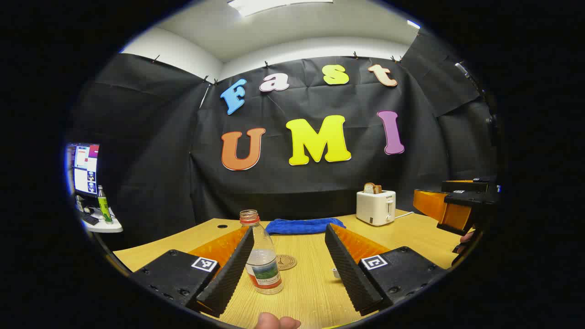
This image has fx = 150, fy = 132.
Which is nearer to us in this shot, pixel (234,266) or pixel (306,268)? Pixel (234,266)
Compare the depth of pixel (353,66) and pixel (192,225); which is closer to the camera? Pixel (192,225)
What's the depth to pixel (358,156)? 71.4 cm
What is the Euclidean distance between pixel (306,268) and pixel (234,266)? 29.1 cm
What's the camera's distance to pixel (379,132)? 69.9 cm
What's the range from the camera to pixel (369,213)? 50.9 cm
